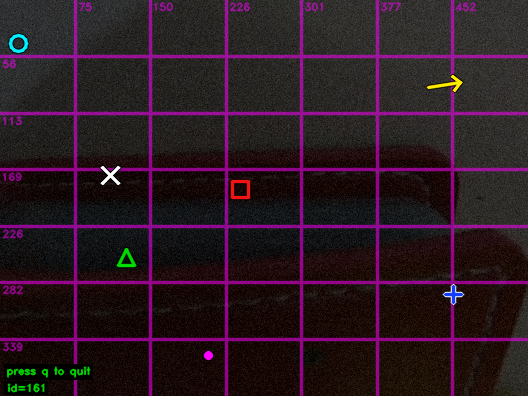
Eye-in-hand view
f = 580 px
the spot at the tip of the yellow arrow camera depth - 7 centimeters
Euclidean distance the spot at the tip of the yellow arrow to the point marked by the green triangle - 5 centimeters
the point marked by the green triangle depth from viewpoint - 7 centimeters
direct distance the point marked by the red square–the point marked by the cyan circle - 3 centimeters
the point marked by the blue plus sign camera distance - 6 centimeters
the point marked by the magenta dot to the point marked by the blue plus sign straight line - 3 centimeters
